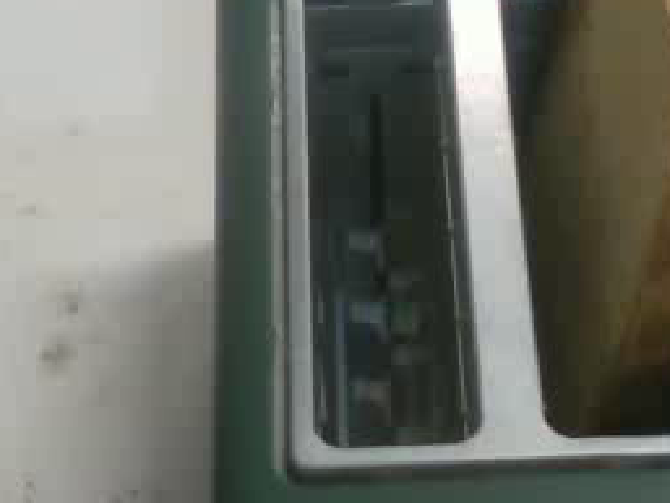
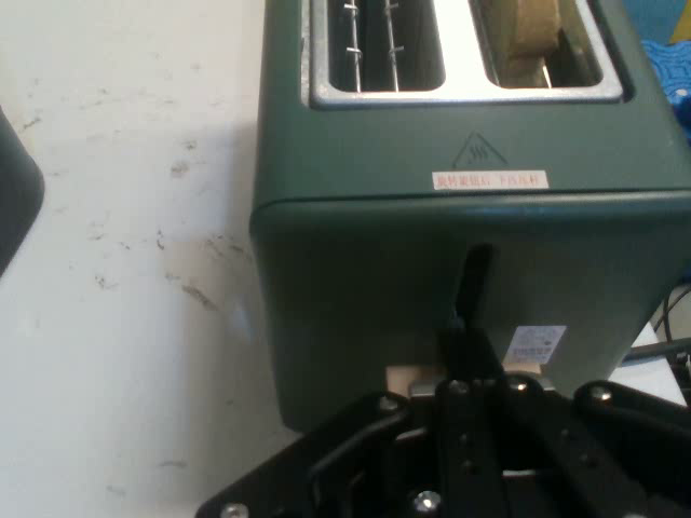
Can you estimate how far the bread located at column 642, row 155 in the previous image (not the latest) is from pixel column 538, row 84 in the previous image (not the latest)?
90 mm
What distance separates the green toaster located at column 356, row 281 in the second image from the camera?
184 mm
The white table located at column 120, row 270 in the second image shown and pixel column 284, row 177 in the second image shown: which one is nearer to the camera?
Pixel column 284, row 177 in the second image shown
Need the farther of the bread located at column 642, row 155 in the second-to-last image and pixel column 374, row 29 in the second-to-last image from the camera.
Pixel column 374, row 29 in the second-to-last image
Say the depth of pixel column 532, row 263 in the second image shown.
181 mm
